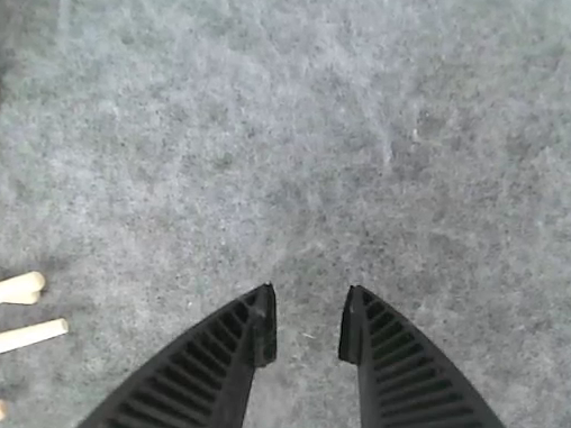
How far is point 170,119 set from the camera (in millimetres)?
152

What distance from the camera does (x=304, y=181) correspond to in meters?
0.150

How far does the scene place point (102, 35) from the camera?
0.500ft

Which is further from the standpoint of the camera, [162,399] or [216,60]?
[216,60]

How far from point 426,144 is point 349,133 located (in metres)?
0.023

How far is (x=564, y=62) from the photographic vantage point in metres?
0.148

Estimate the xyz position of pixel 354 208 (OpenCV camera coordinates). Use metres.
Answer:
(0.021, -0.002, 0.150)

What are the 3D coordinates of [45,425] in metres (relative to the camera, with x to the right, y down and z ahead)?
(-0.069, 0.061, 0.150)

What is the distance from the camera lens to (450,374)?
0.319ft

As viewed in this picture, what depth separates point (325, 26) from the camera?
0.493ft

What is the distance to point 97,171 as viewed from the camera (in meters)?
0.153

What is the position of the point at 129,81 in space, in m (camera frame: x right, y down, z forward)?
(-0.045, -0.039, 0.152)

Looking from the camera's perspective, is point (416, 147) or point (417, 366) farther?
point (416, 147)

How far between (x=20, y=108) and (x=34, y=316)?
2.39 inches

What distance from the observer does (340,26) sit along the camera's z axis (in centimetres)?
15.0

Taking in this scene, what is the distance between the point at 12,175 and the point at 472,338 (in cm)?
14.4

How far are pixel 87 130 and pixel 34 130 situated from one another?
0.050 ft

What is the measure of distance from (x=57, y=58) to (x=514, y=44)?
0.440ft

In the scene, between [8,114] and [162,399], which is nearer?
[162,399]

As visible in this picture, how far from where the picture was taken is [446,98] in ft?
0.489

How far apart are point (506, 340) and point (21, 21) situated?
6.71 inches
